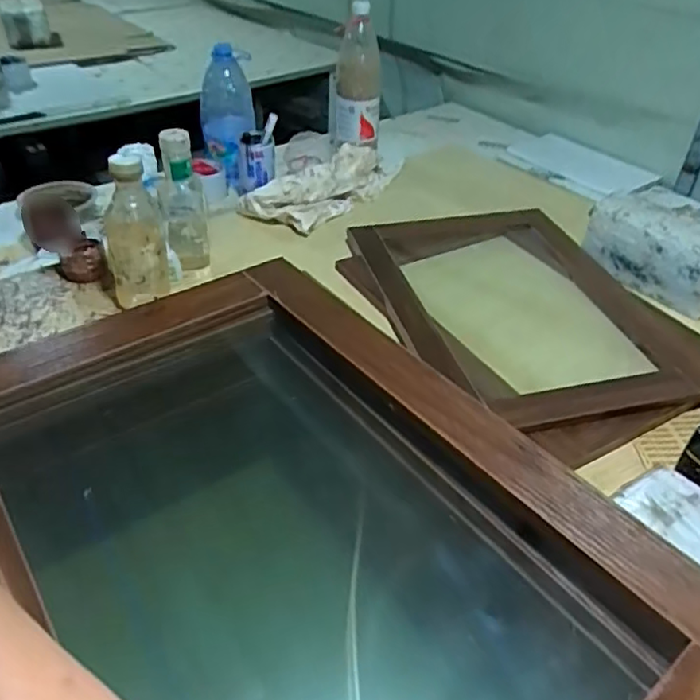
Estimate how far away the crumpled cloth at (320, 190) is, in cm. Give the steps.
Edge pixels: (239, 209), (402, 160)
Physical size ≈ 31.2 cm
Size in pixels = √((402 − 239)² + (209 − 160)²) = 170 px
Focal length ≈ 630 px
Depth = focal length × physical size / size in pixels = 630 × 31.2 / 170 = 115.6 cm
